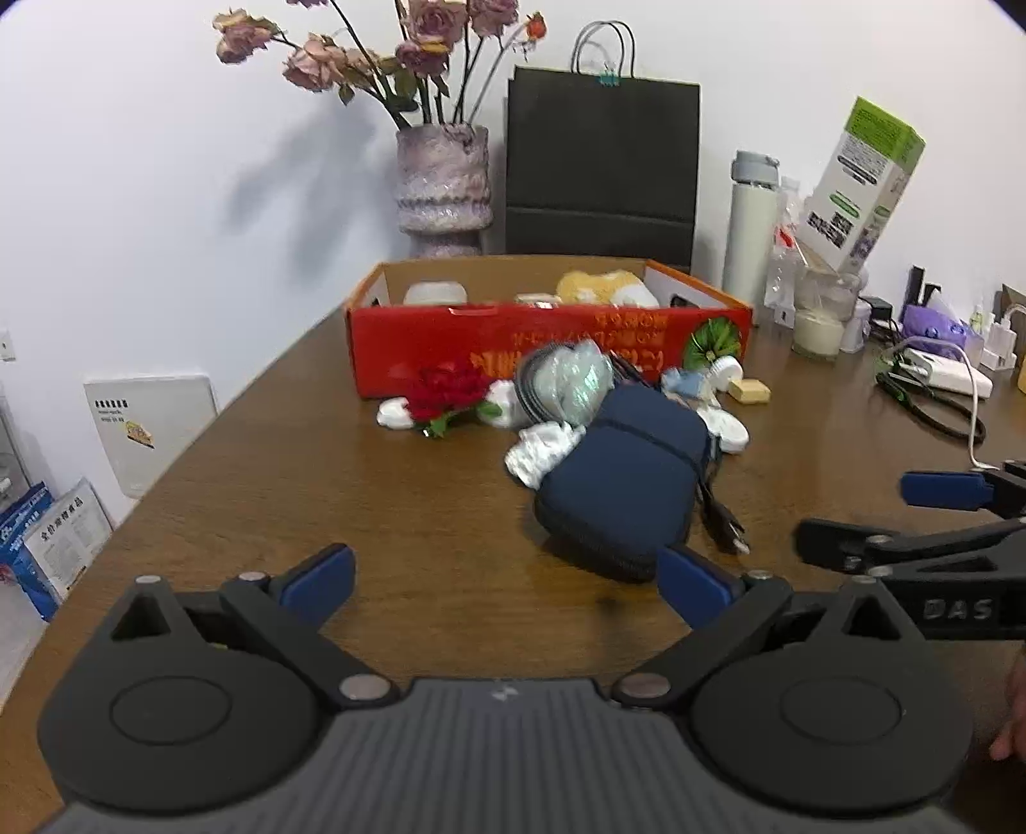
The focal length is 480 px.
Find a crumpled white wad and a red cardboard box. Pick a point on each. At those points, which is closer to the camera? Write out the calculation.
Crumpled white wad: at (542, 448), depth ≈ 24.9 cm
Red cardboard box: at (449, 336), depth ≈ 33.1 cm
Comparison: 24.9 < 33.1
Closer to the camera: crumpled white wad
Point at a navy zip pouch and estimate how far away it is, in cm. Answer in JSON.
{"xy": [626, 487], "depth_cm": 20.6}
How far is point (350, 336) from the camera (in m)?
0.323
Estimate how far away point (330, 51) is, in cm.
37.3
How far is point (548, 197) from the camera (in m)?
0.561
